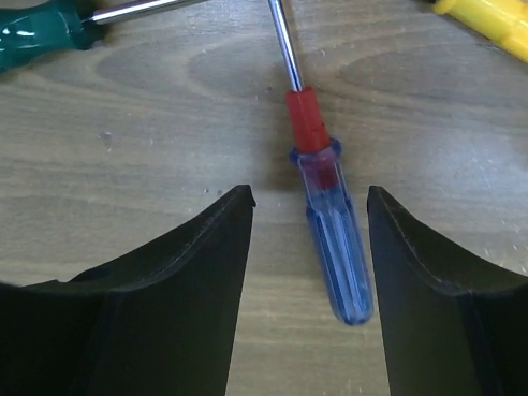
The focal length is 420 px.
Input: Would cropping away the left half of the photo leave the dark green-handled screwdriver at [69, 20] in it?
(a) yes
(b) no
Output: b
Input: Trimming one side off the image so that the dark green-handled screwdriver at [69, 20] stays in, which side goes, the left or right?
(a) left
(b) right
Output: b
